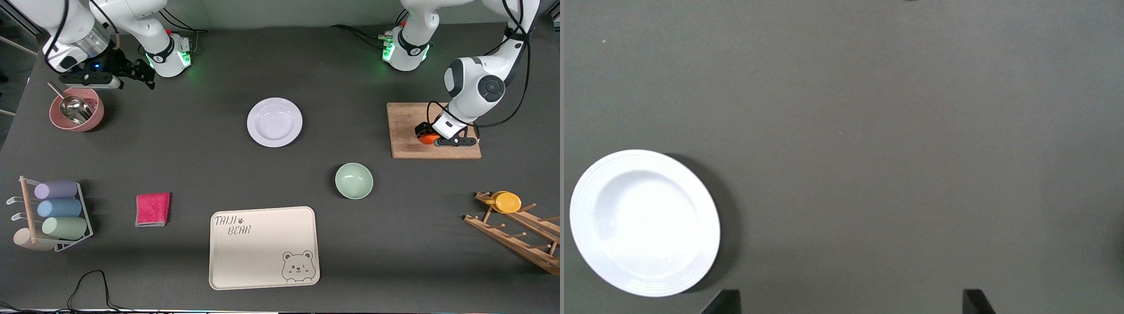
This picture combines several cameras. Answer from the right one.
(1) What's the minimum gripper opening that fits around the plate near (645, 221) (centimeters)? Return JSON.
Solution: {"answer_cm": 22.3}
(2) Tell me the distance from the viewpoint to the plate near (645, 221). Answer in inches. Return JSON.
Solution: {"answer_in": 22.3}
